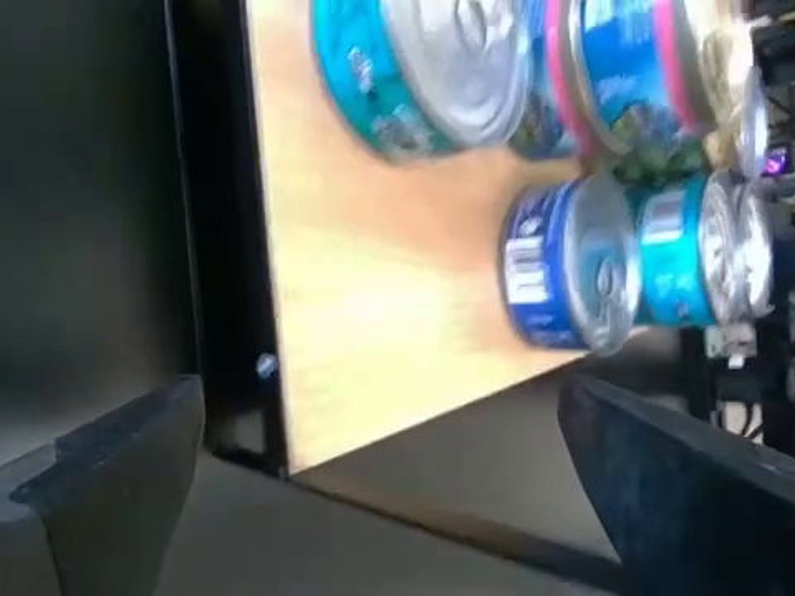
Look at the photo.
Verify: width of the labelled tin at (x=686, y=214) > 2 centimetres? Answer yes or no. yes
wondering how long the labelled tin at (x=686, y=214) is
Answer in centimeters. 7.1 centimetres
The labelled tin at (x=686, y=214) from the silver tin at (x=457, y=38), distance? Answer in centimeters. 15.6 centimetres
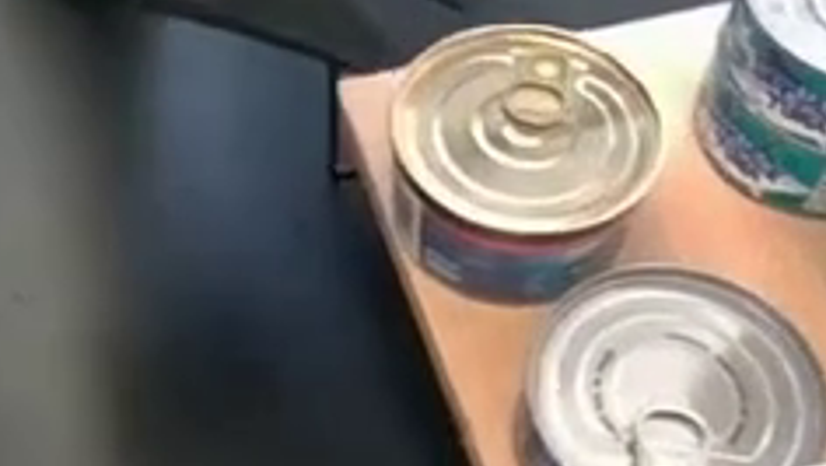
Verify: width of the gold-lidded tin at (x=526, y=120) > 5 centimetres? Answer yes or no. yes
